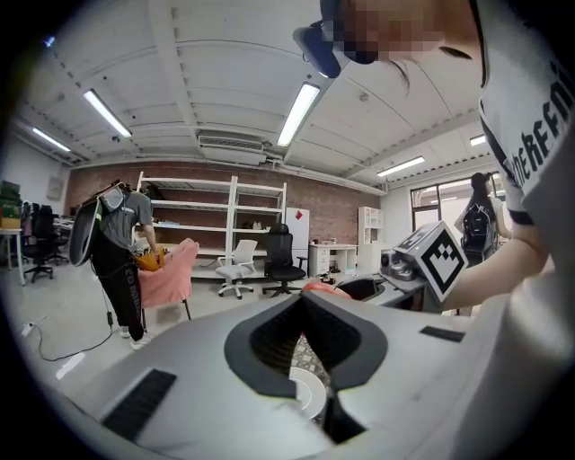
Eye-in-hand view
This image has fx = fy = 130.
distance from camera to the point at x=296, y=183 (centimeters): 314.0
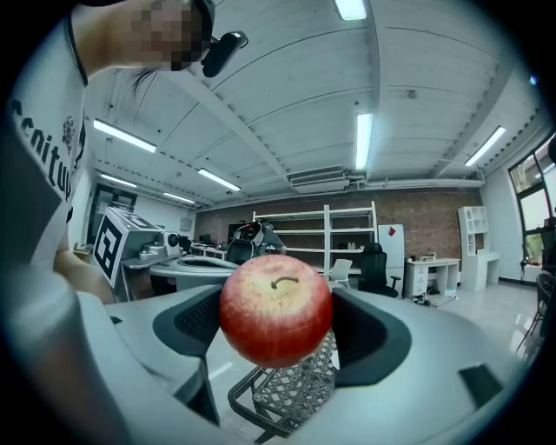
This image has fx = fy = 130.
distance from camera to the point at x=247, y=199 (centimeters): 427.5
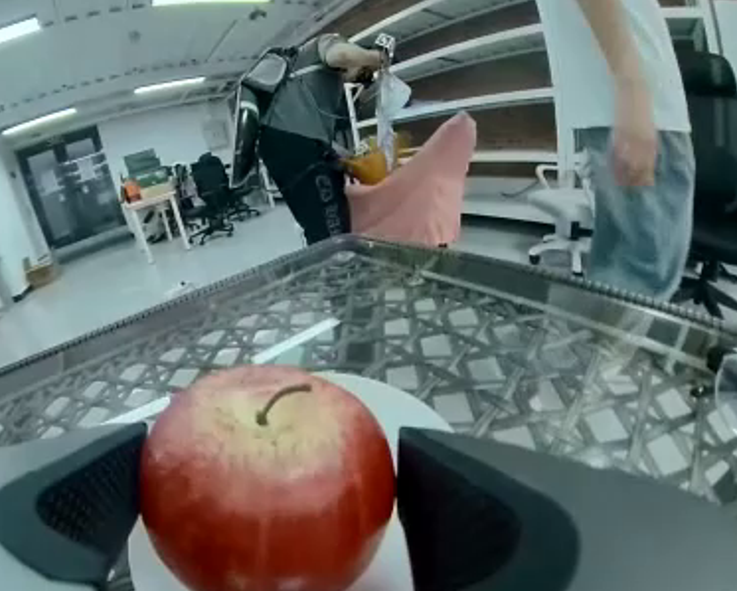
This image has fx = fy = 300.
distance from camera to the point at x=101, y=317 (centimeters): 166.5
